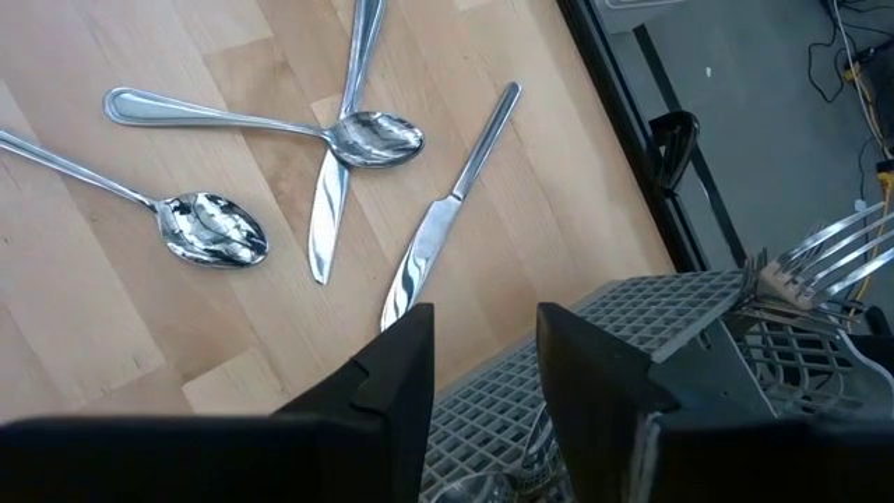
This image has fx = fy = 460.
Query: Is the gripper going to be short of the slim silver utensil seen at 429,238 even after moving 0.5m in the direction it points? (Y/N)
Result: N.
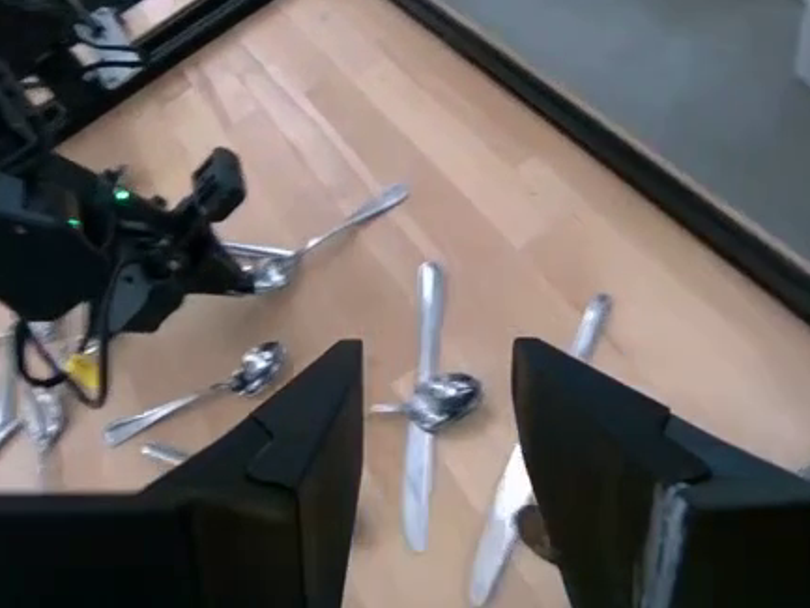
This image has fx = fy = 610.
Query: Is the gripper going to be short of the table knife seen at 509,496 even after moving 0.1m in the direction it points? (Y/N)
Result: Y.
